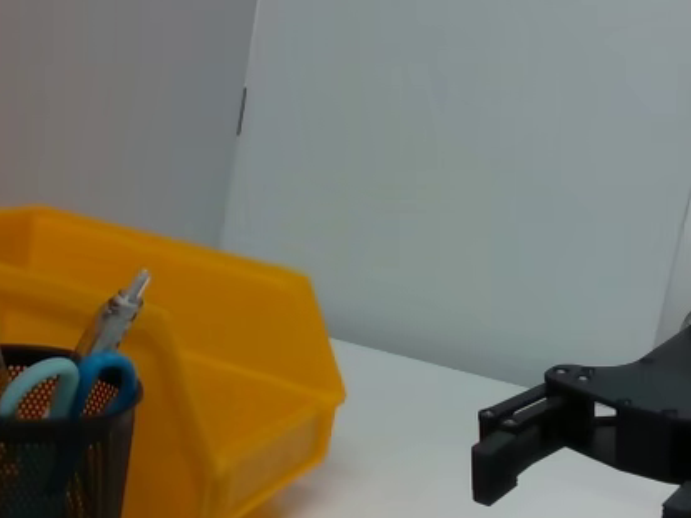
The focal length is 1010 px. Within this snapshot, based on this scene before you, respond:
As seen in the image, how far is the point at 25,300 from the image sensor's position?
1.506 feet

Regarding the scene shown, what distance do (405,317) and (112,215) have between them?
0.29 meters

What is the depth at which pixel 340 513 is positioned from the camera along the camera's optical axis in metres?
0.55

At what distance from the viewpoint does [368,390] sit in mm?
775

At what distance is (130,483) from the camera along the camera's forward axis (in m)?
0.46

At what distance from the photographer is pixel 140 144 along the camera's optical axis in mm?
785

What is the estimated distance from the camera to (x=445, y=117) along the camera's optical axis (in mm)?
886

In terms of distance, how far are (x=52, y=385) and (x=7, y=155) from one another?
29.9 cm

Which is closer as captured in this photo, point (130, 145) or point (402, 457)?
point (402, 457)

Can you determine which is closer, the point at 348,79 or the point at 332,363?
the point at 332,363

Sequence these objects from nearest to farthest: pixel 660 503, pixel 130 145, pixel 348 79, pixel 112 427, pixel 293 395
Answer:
1. pixel 112 427
2. pixel 293 395
3. pixel 660 503
4. pixel 130 145
5. pixel 348 79

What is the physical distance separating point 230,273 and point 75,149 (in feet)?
0.66

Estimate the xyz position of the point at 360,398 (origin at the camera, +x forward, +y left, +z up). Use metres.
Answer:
(0.754, -0.011, -0.104)

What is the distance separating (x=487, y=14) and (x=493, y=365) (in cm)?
30.7

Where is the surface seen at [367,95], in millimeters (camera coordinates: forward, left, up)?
(905, -19, 146)

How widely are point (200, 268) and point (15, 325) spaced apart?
127 millimetres

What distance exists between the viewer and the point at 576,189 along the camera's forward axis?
33.81 inches

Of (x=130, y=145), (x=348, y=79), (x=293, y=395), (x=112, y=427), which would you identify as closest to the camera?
(x=112, y=427)

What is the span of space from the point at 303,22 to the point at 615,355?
402 millimetres

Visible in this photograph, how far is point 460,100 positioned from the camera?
2.886 feet

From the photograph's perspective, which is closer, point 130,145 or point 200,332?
point 200,332

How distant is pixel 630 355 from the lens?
2.828 feet

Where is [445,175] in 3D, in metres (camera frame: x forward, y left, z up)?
(0.893, -0.088, 0.074)
